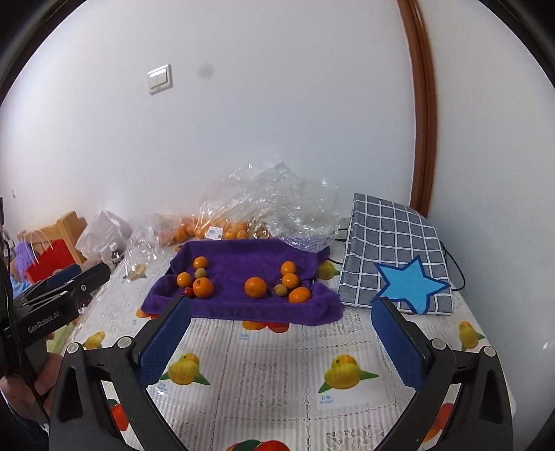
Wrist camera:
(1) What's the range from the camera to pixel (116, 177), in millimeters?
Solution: 614 mm
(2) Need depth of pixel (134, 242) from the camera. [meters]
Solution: 0.509 m
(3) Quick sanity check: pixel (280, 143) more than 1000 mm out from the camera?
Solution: no
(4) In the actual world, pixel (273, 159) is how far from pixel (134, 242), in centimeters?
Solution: 47.6 cm
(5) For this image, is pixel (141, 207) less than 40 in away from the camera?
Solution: yes
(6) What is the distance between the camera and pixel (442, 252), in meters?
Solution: 0.391 m
